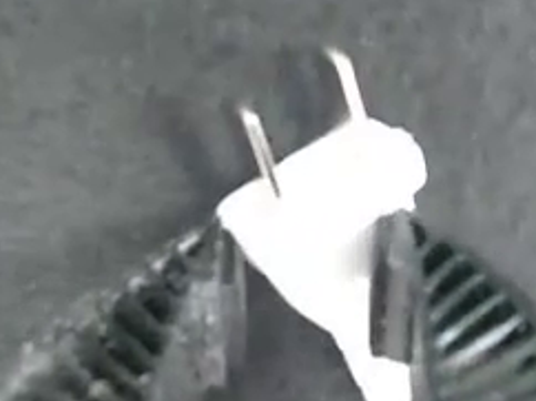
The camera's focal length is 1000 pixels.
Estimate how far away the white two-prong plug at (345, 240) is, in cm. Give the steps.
Physical span ≈ 2.4 cm
Opposite edges: (281, 293), (427, 174)
Apparent span = sqrt((427 - 281)^2 + (293 - 174)^2) = 188 px
Distance from the camera = focal length * physical span / apparent span = 1000 * 2.4 / 188 = 12.8 cm
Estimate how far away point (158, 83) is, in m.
0.118
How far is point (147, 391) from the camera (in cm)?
9.7
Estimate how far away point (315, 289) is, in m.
0.126
